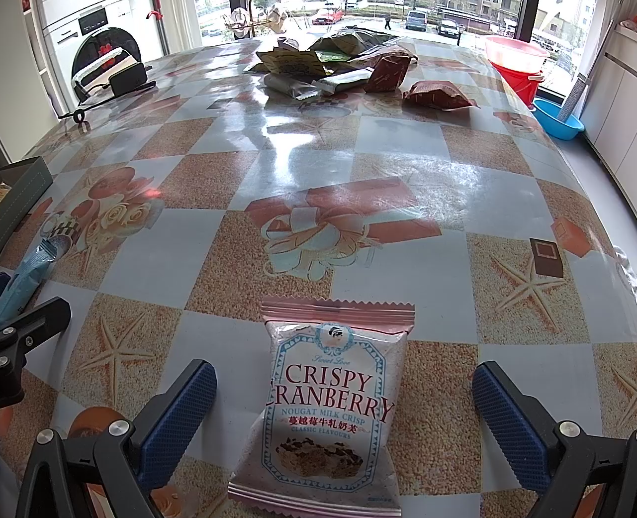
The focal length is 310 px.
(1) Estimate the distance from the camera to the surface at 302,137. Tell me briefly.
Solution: Roughly 21.3 centimeters.
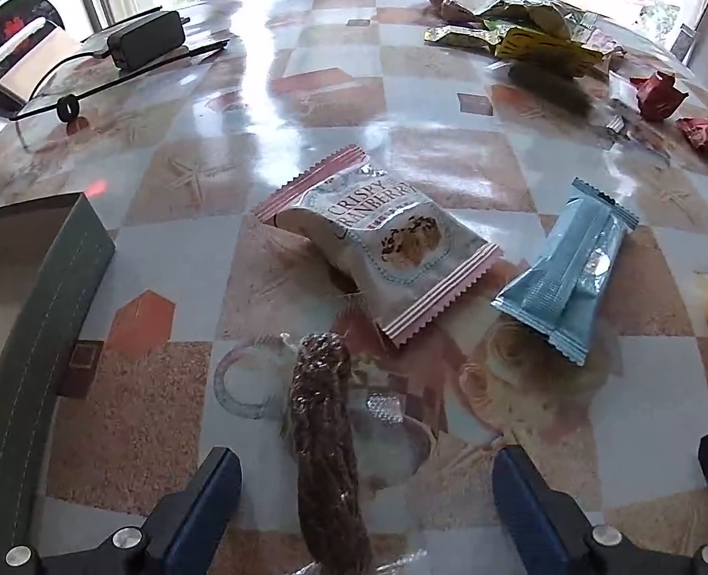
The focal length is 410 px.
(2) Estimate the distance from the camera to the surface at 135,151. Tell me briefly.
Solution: Roughly 21.6 centimeters.
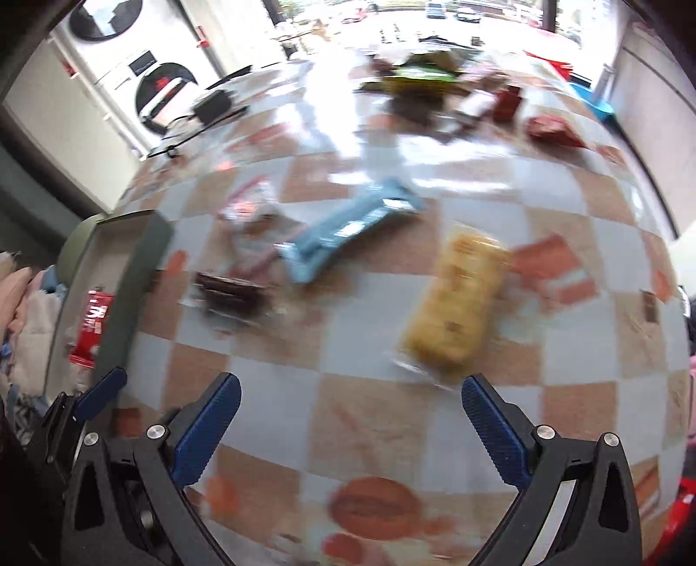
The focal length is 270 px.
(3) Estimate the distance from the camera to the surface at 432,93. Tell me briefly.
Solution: Roughly 21.2 centimeters.
